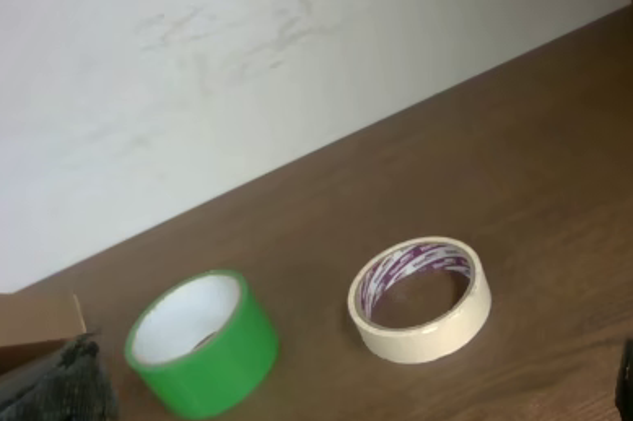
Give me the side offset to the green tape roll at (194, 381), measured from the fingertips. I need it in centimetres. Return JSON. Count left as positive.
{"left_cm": 10.8}
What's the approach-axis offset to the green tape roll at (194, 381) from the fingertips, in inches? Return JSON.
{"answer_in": 6.7}
